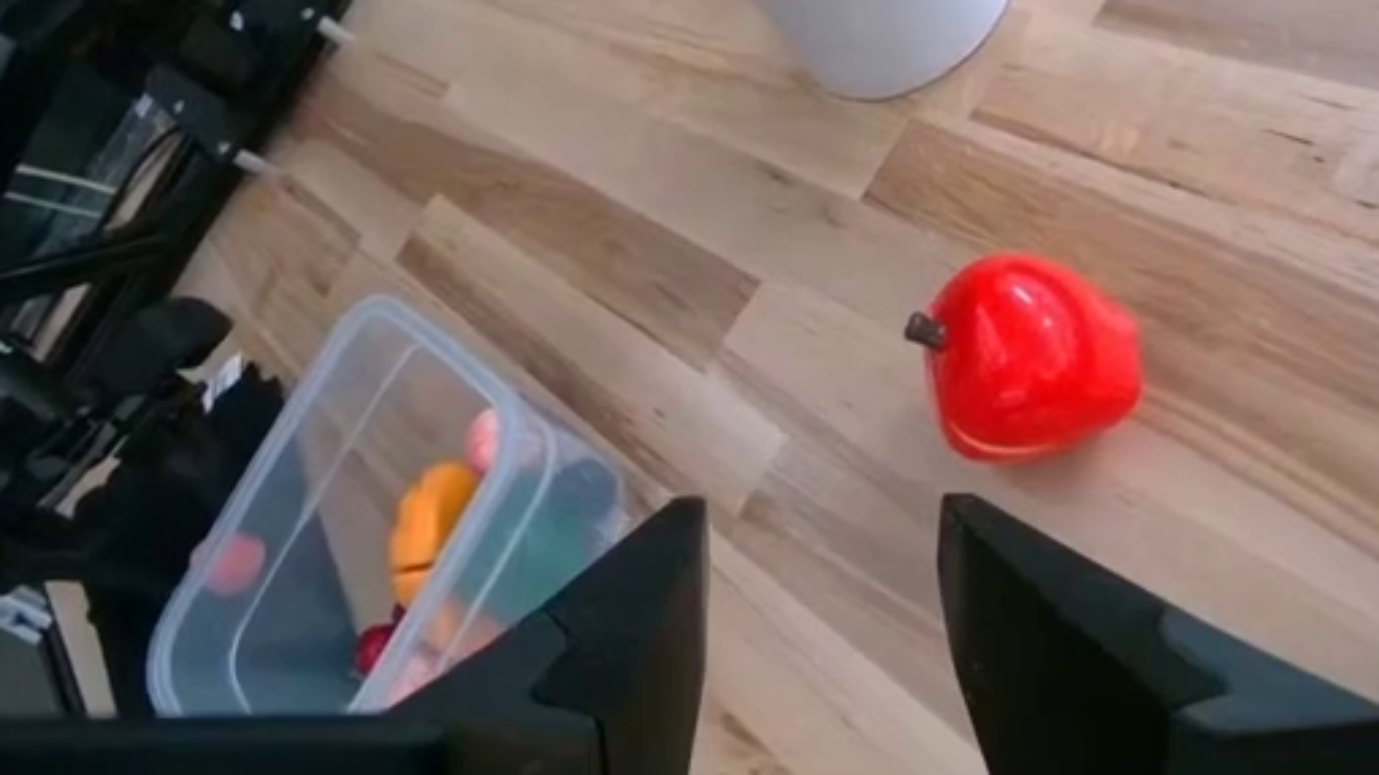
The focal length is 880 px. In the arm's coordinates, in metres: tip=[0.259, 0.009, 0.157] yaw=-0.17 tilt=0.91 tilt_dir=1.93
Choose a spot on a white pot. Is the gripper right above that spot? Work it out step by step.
White pot: pixel (887, 1)
Where the gripper would land: (1126, 648)
Gap right in the image: about -0.034 m
Gap up in the image: about 0.208 m
Image right, in the arm's axes = (cos(yaw), sin(yaw)) = (cos(-0.17), sin(-0.17)) = (0.986, -0.169)
Image up, in the arm's axes = (-sin(yaw), cos(yaw)) = (0.169, 0.986)
Move = gap right * image right + gap up * image up = -0.034 * (0.986, -0.169) + 0.208 * (0.169, 0.986) = (0.002, 0.211) m
Target = tip + move = (0.259, 0.009) + (0.002, 0.211) = (0.261, 0.220) m
Length of the move = sqrt(0.002^2 + 0.211^2) = 0.211 m
Lined up (within 0.02 m)? 0.211 >= 0.02, so no
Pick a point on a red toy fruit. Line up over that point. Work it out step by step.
Red toy fruit: pixel (1025, 337)
Where the gripper would land: (1126, 648)
Gap right in the image: about -0.003 m
Gap up in the image: about 0.075 m
Image right, in the arm's axes = (cos(yaw), sin(yaw)) = (cos(-0.17), sin(-0.17)) = (0.986, -0.169)
Image up, in the arm's axes = (-sin(yaw), cos(yaw)) = (0.169, 0.986)
Move = gap right * image right + gap up * image up = -0.003 * (0.986, -0.169) + 0.075 * (0.169, 0.986) = (0.010, 0.074) m
Target = tip + move = (0.259, 0.009) + (0.010, 0.074) = (0.269, 0.083) m
Length of the move = sqrt(0.010^2 + 0.074^2) = 0.075 m
Already lined up (within 0.02 m)? 0.075 >= 0.02, so no
